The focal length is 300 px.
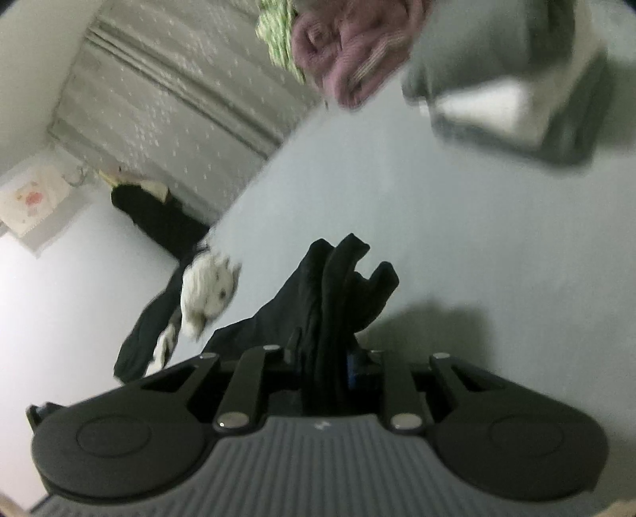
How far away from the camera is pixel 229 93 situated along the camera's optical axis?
1980 mm

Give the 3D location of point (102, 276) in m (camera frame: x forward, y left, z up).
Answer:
(1.943, 1.788, -0.107)

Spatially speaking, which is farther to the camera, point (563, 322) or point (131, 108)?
point (131, 108)

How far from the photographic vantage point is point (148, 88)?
5.981 feet

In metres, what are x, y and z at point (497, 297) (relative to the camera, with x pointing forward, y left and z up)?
(0.183, -0.125, -0.024)

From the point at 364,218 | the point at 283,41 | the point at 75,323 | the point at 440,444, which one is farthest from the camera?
the point at 75,323

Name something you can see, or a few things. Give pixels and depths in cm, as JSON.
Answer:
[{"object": "grey dotted curtain", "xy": [167, 100], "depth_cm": 191.7}]

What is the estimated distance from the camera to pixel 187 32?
1593mm

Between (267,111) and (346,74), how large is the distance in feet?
5.43

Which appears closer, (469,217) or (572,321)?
(572,321)

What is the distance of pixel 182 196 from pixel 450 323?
276.5 centimetres

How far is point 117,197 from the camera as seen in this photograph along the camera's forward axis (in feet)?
7.05

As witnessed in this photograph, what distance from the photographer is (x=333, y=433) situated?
2.04 inches

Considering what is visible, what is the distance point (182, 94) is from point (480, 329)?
8.370 ft

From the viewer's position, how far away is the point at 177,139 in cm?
214.6

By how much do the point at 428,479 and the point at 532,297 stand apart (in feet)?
0.57

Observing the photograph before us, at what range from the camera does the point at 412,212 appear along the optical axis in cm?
32.2

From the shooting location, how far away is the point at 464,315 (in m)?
0.20
